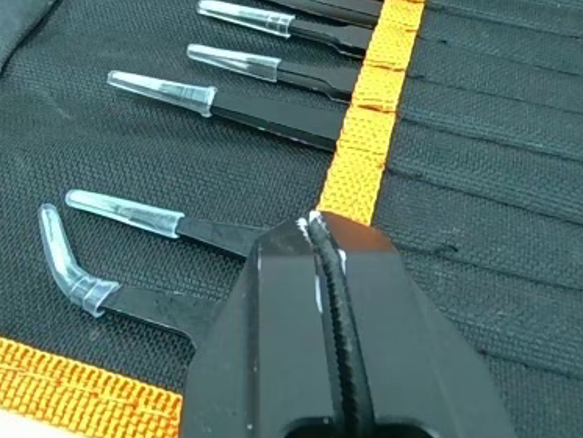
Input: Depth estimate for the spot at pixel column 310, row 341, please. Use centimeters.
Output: Maybe 6.5 cm.
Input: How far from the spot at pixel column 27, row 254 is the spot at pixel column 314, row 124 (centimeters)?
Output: Roughly 6.2 cm.
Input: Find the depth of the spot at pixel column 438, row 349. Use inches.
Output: Somewhere near 2.7 in.
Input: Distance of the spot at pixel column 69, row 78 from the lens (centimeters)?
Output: 13.9 cm from the camera.
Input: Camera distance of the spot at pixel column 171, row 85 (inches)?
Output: Roughly 5.3 in.
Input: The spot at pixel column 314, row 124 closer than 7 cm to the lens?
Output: No
